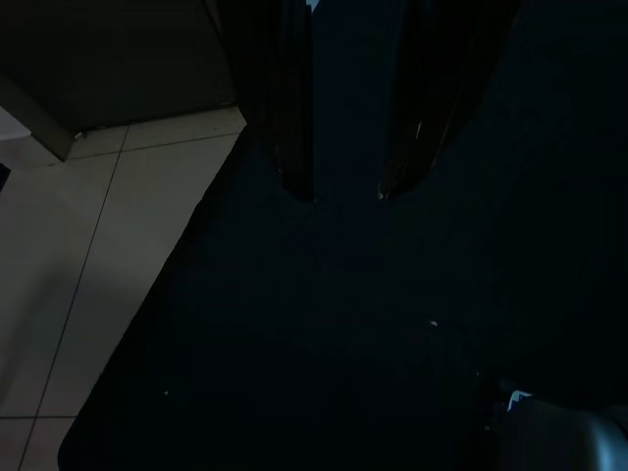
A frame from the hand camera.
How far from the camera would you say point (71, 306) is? ~33.3 in
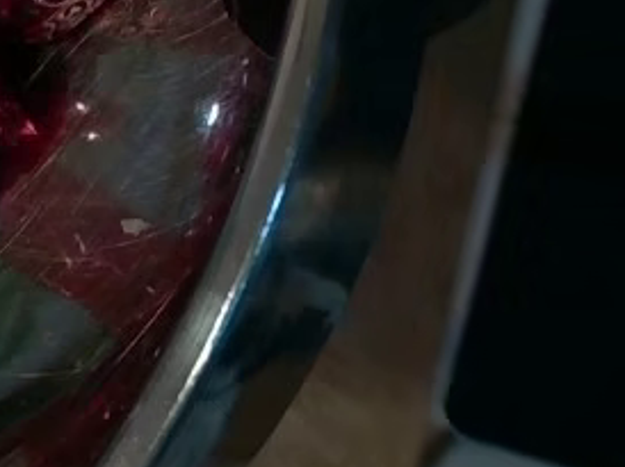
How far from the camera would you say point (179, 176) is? ~5.1 in
